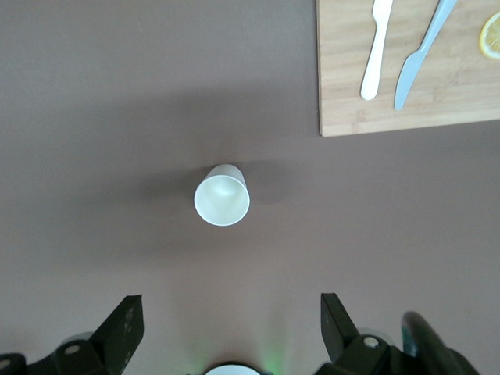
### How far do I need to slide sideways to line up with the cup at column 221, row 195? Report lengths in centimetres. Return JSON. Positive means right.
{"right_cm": -3.5}

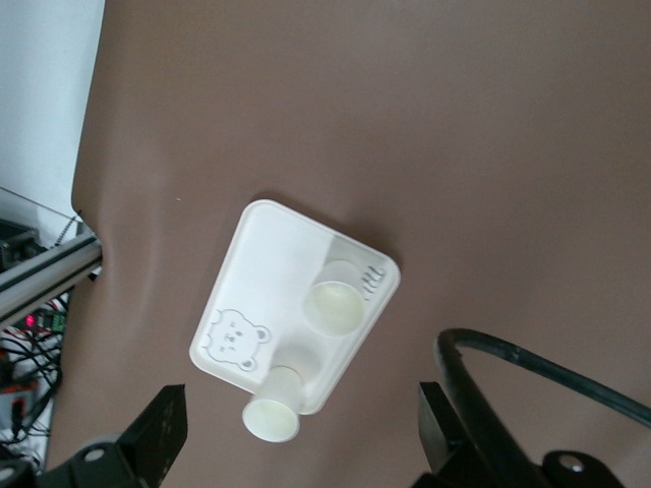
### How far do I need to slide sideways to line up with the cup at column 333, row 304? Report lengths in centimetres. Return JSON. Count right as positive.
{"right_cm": 2.0}

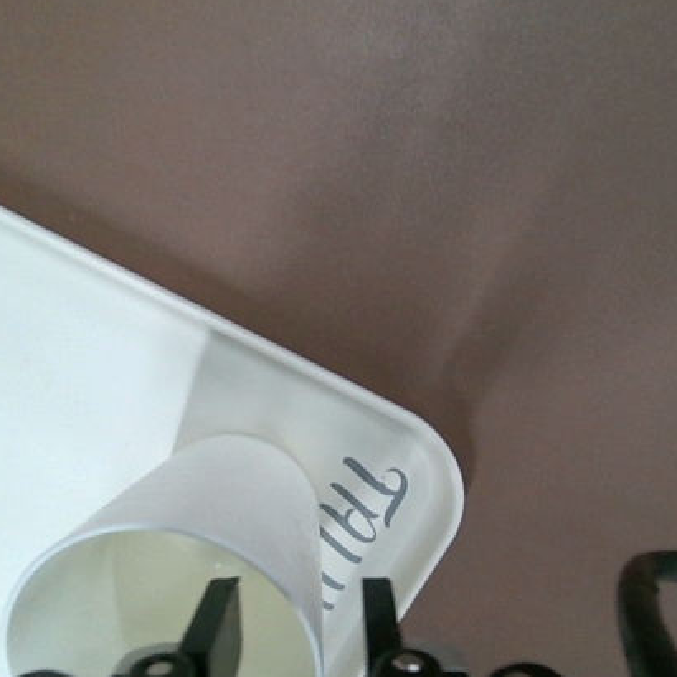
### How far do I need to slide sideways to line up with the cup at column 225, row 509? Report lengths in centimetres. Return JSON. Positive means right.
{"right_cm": -1.9}

